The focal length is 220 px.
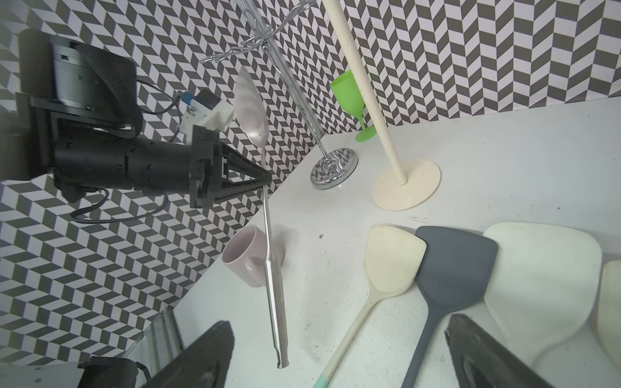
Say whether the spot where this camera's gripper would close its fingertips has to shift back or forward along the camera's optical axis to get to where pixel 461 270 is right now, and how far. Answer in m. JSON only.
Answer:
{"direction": "forward", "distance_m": 0.162}

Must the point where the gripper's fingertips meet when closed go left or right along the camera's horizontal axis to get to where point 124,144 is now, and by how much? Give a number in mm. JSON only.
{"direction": "left", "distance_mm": 198}

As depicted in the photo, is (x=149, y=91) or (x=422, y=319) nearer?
(x=422, y=319)

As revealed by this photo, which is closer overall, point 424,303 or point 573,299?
point 573,299

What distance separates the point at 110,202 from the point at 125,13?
399 millimetres

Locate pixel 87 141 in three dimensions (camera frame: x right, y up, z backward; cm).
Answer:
(-21.9, 5.2, -20.1)

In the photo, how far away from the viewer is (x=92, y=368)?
306 millimetres

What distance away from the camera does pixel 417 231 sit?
0.33 meters

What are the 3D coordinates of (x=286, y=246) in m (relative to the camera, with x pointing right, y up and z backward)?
(-0.083, -0.095, -0.490)

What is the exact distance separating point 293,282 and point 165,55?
0.60 m

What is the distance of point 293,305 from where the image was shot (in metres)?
0.38

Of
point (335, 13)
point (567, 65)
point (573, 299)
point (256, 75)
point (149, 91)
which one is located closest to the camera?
point (573, 299)

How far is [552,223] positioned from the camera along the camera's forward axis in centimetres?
26.9

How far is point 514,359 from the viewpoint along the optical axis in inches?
2.52

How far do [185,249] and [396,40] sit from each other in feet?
2.40

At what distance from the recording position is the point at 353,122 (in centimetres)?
73.0

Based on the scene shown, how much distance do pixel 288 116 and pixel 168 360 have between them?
0.72 m

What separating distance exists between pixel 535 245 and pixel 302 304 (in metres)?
0.32

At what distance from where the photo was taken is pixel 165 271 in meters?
0.59

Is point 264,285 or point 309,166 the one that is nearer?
point 264,285

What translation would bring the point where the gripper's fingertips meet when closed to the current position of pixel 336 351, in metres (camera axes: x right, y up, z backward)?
(0.016, -0.132, -0.189)

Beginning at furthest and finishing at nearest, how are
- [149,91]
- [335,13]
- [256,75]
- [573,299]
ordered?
1. [256,75]
2. [149,91]
3. [335,13]
4. [573,299]

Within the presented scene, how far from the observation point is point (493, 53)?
0.40 metres

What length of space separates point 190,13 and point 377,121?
0.58 m

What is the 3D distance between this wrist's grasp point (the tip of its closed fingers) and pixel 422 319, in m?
0.23

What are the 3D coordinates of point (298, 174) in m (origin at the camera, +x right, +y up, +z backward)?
(-0.079, 0.083, -0.710)

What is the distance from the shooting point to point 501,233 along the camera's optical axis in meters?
0.28
